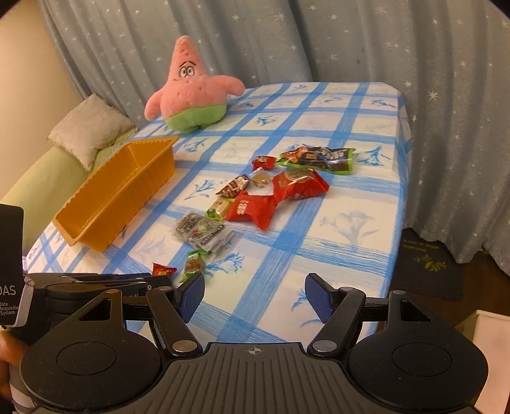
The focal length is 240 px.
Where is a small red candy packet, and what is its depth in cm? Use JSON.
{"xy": [257, 209], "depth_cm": 27.2}
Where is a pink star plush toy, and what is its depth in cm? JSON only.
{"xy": [192, 99], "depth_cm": 46.5}
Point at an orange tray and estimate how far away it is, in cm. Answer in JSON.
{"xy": [133, 180], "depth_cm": 33.9}
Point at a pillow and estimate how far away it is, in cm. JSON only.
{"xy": [87, 130], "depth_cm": 105.4}
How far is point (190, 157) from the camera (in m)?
0.457
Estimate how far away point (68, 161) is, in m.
1.061
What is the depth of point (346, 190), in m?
0.277
